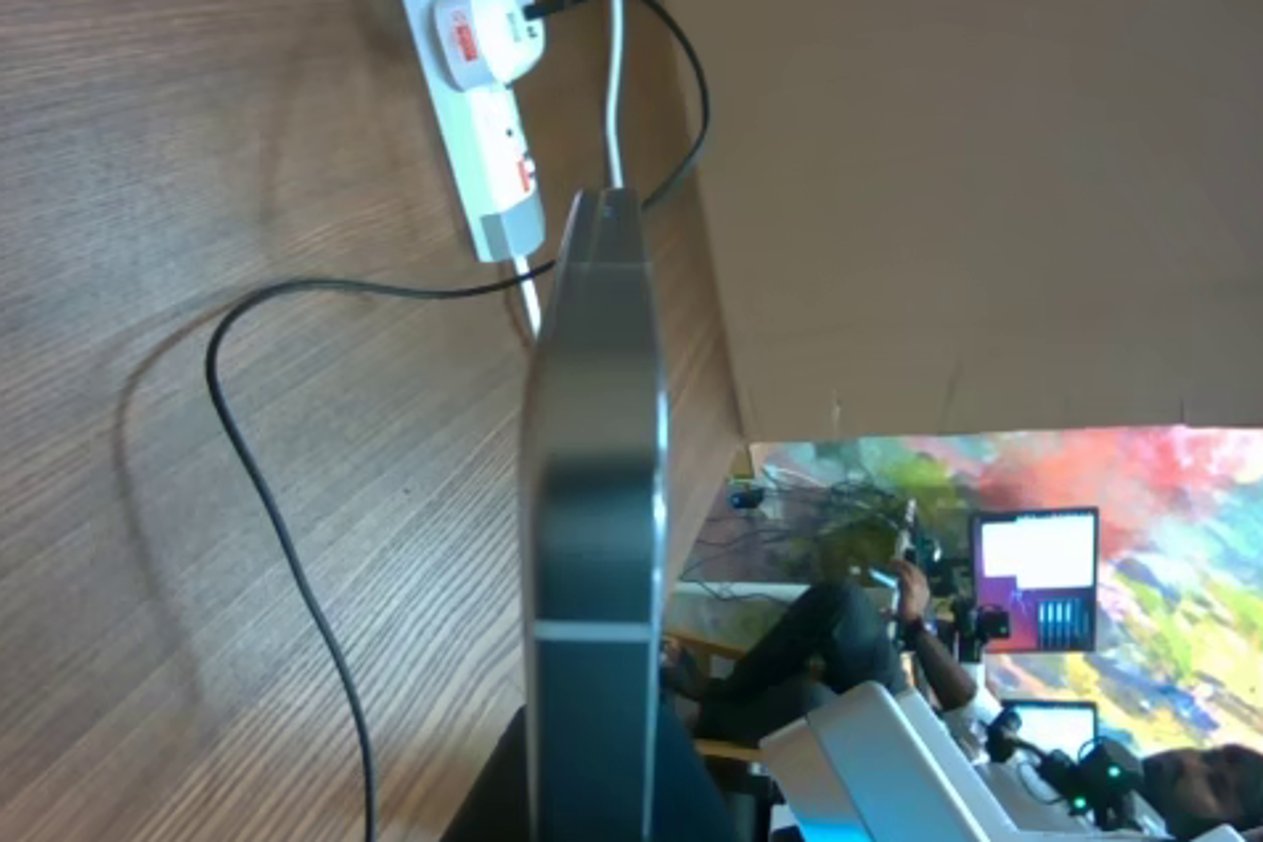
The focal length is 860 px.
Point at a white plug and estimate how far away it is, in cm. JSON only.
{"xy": [488, 35], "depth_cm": 44.1}
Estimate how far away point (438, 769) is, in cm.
48.4
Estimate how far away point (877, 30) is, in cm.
75.2
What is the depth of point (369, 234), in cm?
43.8
